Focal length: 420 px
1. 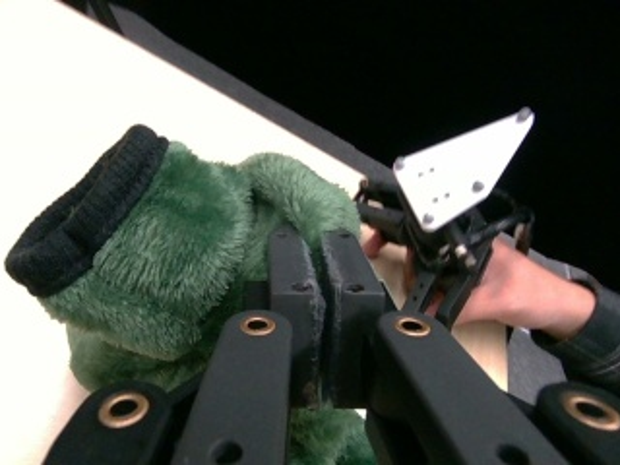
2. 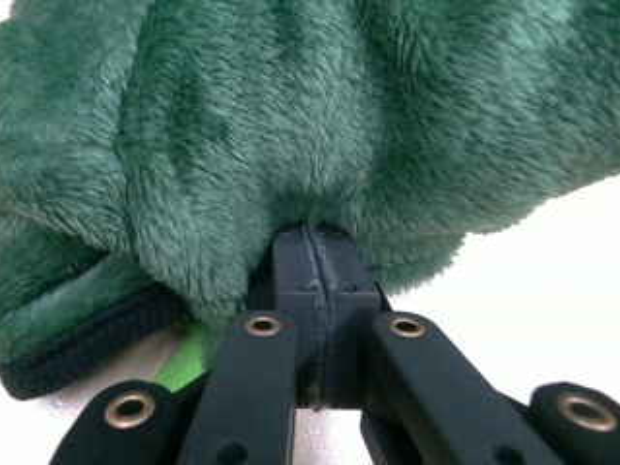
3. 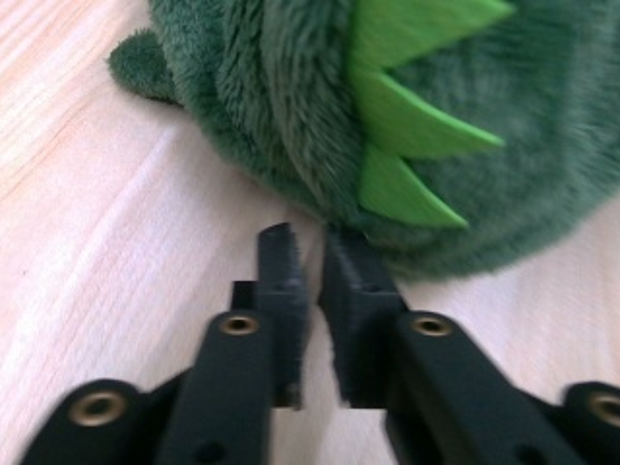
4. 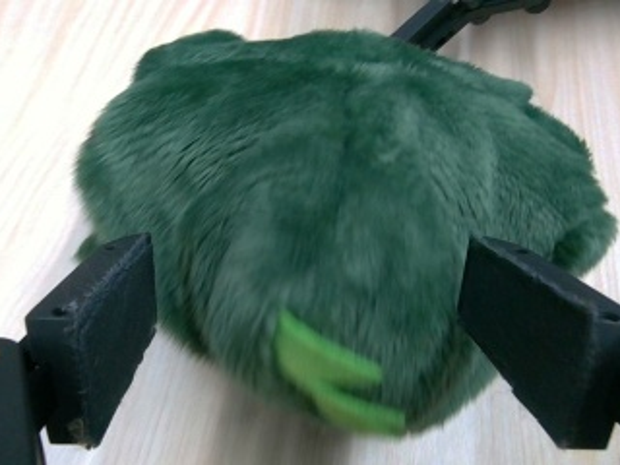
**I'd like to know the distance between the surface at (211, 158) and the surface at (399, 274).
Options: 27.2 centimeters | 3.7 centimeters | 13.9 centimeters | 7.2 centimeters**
7.2 centimeters

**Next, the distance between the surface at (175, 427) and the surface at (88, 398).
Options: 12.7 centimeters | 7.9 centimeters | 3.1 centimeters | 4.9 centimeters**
7.9 centimeters

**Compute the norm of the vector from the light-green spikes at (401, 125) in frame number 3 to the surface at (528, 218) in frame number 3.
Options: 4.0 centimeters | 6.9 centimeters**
4.0 centimeters

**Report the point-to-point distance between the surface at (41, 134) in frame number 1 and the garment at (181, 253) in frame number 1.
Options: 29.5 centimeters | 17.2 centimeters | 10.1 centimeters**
29.5 centimeters

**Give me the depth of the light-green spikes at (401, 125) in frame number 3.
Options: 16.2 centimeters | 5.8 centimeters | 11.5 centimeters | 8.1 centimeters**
8.1 centimeters

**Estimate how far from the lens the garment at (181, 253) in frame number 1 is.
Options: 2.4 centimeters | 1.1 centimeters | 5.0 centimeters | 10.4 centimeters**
10.4 centimeters

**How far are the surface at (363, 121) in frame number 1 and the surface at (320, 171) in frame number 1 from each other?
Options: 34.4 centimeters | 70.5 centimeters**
70.5 centimeters

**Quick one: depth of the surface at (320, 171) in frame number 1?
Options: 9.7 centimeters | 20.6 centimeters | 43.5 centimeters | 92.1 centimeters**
43.5 centimeters

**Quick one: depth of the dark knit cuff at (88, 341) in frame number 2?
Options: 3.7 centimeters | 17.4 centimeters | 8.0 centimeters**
8.0 centimeters

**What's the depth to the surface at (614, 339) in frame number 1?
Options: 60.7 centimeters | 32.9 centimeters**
32.9 centimeters

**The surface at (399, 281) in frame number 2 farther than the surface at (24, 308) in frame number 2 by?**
2.5 centimeters.

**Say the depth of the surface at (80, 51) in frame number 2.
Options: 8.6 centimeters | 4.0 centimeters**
8.6 centimeters

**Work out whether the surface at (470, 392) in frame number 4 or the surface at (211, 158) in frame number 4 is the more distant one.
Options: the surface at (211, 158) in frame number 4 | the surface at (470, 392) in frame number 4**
the surface at (211, 158) in frame number 4

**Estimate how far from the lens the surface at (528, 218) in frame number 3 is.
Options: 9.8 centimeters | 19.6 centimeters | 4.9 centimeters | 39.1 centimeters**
9.8 centimeters

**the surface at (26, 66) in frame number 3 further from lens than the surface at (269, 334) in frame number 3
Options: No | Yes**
Yes

